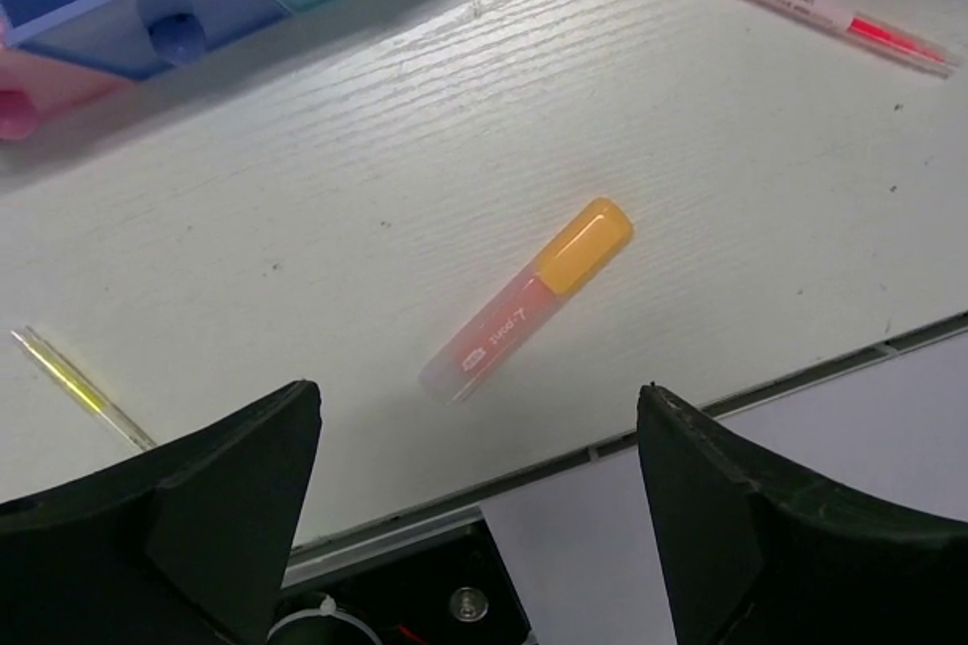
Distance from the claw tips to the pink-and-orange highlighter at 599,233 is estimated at 0.143 m.
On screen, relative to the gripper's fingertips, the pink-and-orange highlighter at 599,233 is higher.
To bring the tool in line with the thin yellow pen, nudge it left.
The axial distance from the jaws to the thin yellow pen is 0.096 m.
